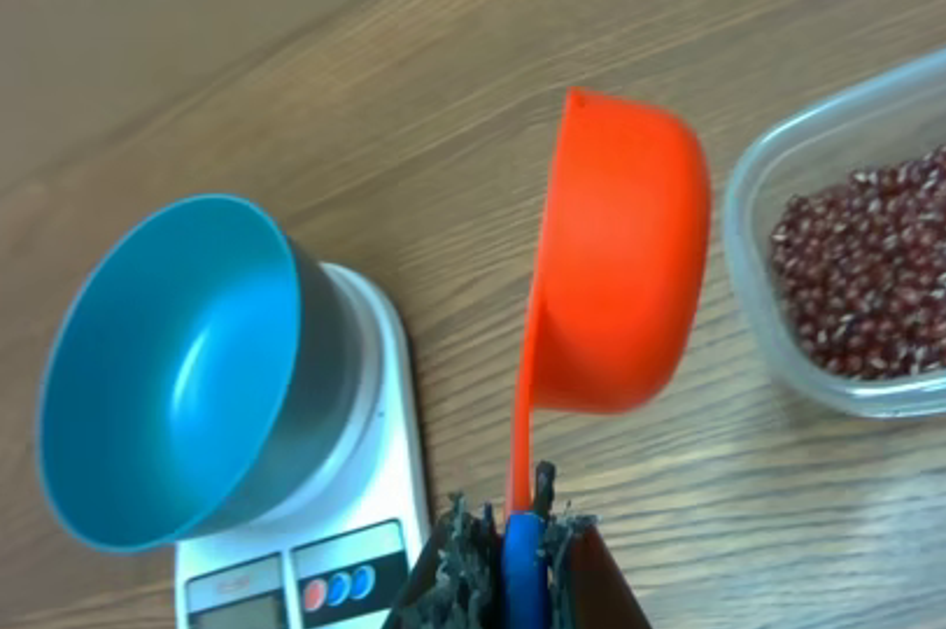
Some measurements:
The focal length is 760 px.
farther of the orange scoop and the scale at x=292, y=581 = scale
the blue bowl z distance from camera (cm) = 42.1
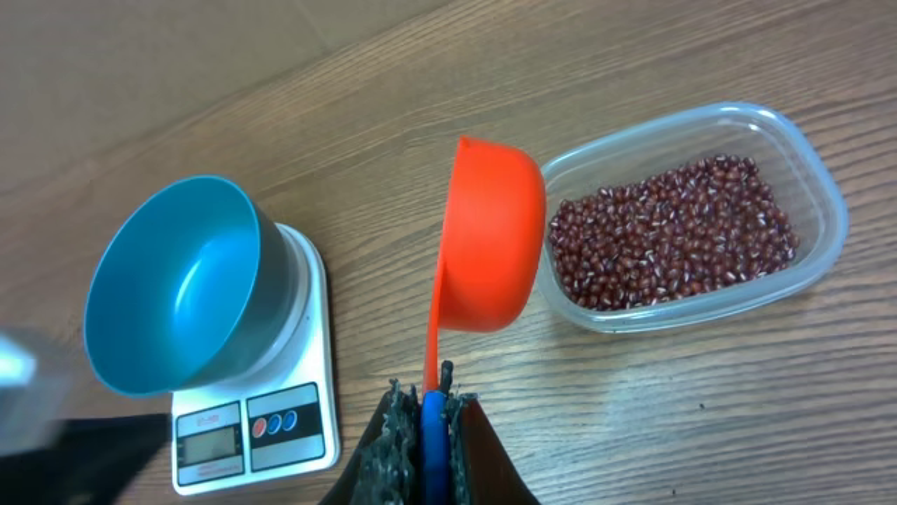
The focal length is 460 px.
the blue bowl z distance from camera (cm) = 40.5
